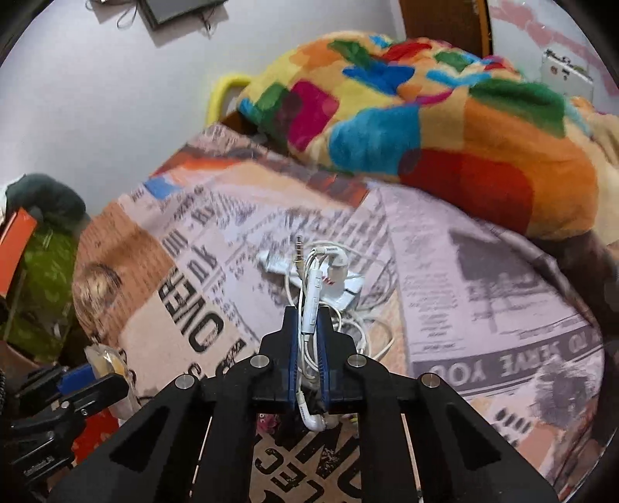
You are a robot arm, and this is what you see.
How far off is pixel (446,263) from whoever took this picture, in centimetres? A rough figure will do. Close to 17cm.
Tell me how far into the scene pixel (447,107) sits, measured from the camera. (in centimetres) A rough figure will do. The depth is 20cm.
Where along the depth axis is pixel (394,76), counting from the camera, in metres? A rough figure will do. I'd estimate 0.37m.
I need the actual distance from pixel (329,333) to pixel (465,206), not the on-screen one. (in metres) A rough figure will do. That's roughly 0.24m.
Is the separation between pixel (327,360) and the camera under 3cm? No.
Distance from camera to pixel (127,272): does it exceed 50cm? No.
